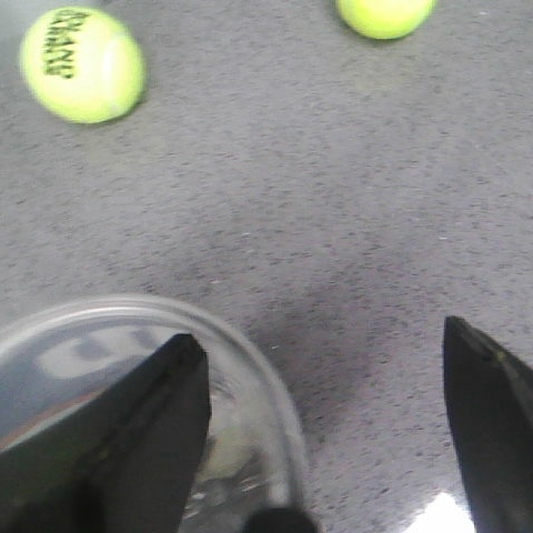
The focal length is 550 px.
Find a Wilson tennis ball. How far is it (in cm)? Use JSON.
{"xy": [376, 19], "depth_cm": 35.8}
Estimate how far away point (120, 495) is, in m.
0.07
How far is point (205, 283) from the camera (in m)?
0.32
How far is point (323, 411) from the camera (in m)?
0.30
